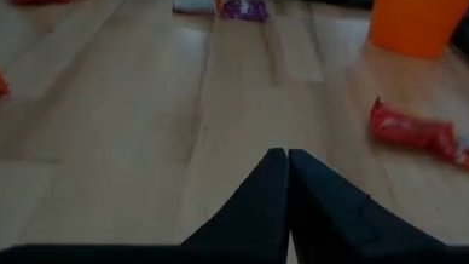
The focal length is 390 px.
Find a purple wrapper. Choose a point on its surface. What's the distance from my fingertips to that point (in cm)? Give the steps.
Where the fingertips would meet: at (290, 165), depth ≈ 10.9 cm
Purple wrapper: at (242, 9), depth ≈ 59.9 cm
Forward = object depth - fingertip depth = 59.9 - 10.9 = 49.0 cm
Right of the fingertips ≈ -2.5 cm
Down from the fingertips ≈ -15.4 cm
Total distance = √(forward² + right² + down²) = √(49.0² + (-2.5)² + (-15.4)²) = 51.4 cm
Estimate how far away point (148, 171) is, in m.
0.290
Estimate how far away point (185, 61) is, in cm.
44.5
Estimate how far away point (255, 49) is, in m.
0.503
